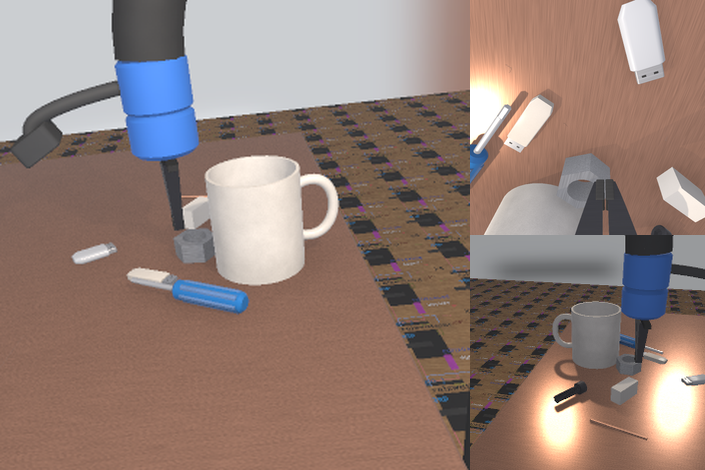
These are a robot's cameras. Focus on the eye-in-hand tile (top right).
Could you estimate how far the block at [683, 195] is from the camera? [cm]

14.5 centimeters

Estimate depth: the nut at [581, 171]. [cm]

14.5 centimeters

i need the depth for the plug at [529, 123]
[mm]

141 millimeters

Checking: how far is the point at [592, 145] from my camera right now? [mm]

156 millimeters

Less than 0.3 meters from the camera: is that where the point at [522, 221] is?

yes

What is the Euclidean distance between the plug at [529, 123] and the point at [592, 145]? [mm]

51 millimeters

